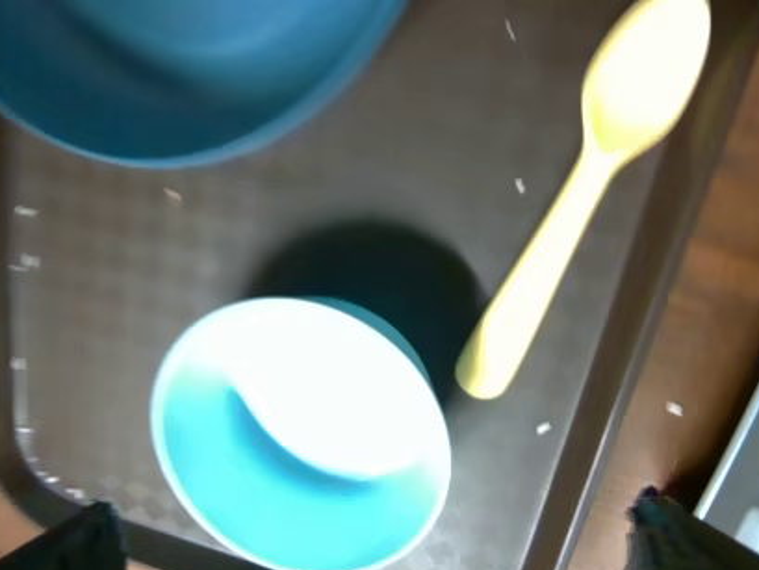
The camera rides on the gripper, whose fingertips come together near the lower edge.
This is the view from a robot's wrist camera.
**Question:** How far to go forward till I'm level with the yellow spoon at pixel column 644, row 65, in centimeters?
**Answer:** Around 14.8 centimeters.

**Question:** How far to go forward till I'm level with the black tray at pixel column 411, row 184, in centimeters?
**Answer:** Around 16.9 centimeters.

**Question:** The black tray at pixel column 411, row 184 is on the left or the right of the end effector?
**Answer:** Right.

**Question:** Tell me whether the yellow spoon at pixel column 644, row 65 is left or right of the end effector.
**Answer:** Right.

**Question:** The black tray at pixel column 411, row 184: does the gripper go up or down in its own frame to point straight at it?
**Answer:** Up.

